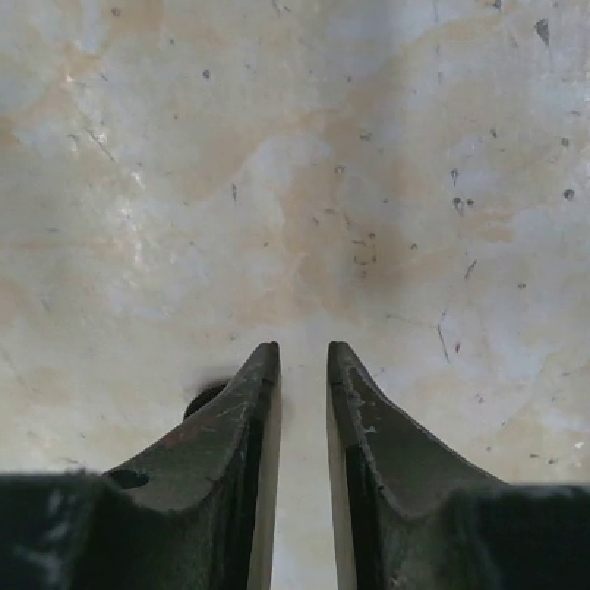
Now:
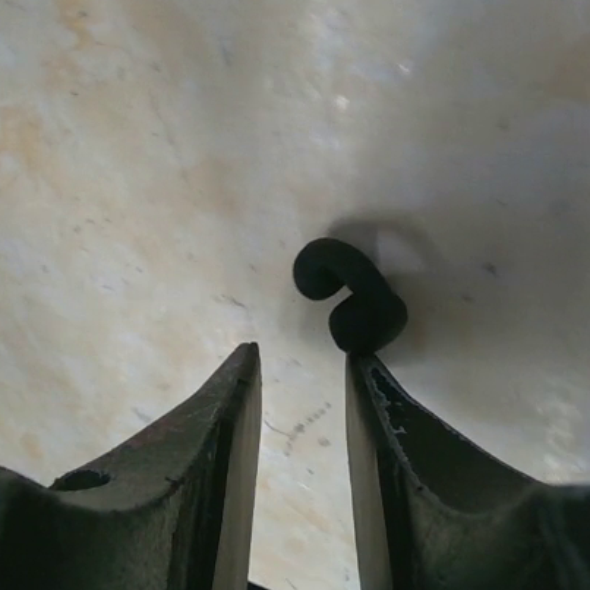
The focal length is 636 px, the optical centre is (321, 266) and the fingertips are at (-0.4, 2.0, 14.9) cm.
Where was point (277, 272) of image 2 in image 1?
[102, 436]
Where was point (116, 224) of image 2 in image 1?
out of view
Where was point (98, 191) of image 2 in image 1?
out of view
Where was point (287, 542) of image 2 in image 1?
out of view
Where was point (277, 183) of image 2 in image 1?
[94, 380]
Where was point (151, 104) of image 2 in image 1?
out of view
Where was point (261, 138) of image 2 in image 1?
[79, 353]
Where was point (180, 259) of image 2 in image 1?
[22, 437]
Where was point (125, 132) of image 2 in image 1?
out of view
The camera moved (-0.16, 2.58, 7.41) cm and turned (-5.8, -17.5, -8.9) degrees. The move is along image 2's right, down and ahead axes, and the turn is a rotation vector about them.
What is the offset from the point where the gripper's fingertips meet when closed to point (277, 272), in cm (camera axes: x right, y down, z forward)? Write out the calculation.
Same point in image 1: (102, 436)
Lens distortion: small
Without the rotation = (102, 436) rotated by (5.8, 17.5, 8.9) degrees = (289, 342)
Shift in y = 342 − 272 = 70 px
Pixels from centre = 342 − 266 = 76 px
Depth = (focal length × move down − pixels from centre × move ahead) ÷ shift = (636 × 2.58 − 76 × 7.41) ÷ 70 = (1640.88 − 563.16) ÷ 70 = 1077.72 ÷ 70 = 15.4 cm
Right of the camera = (x − centre x) × depth ÷ focal length = (277 − 321) × 15.4 ÷ 636 = -1.1 cm
Down from the camera = (y − centre y) × depth ÷ focal length = (272 − 266) × 15.4 ÷ 636 = 0.1 cm
Offset = (right, down, depth) − fingertips = (-1.1, 0.1, 15.4) − (-0.4, 2.0, 14.9) = (-0.7, -1.9, 0.5) cm
Between the fingers? no
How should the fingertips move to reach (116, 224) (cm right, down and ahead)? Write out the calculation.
Same point in image 1: out of view, so can't triangulate
Depth by eye ≈ 17.1 cm
Right of the camera = (x − centre x) × depth ÷ focal length = (116 − 321) × 17.1 ÷ 636 = -5.5 cm
Down from the camera = (y − centre y) × depth ÷ focal length = (224 − 266) × 17.1 ÷ 636 = -1.1 cm
Offset = (right, down, depth) − fingertips = (-5.5, -1.1, 17.1) − (-0.4, 2.0, 14.9) = (-5.1, -3.1, 2.2) cm
Between the fingers? no
